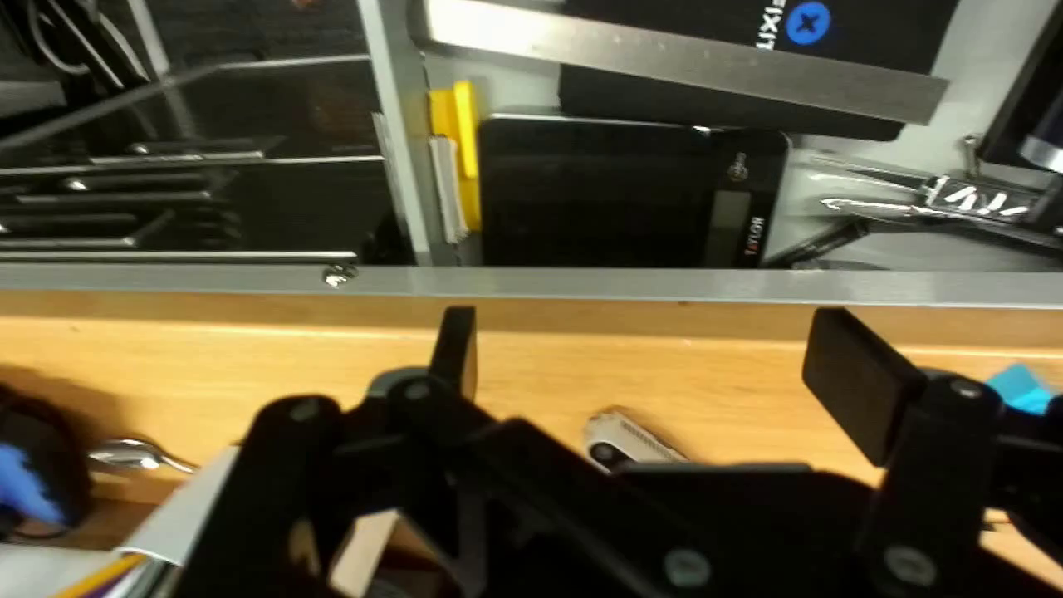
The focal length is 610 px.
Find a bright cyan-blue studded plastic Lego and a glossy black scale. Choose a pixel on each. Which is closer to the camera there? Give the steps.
Bright cyan-blue studded plastic Lego: pixel (1019, 387), depth ≈ 29.6 cm
Glossy black scale: pixel (598, 190), depth ≈ 40.6 cm
Comparison: 29.6 < 40.6
Closer to the camera: bright cyan-blue studded plastic Lego
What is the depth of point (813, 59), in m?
0.328
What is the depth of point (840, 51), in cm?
32.3
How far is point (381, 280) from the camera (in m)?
0.383
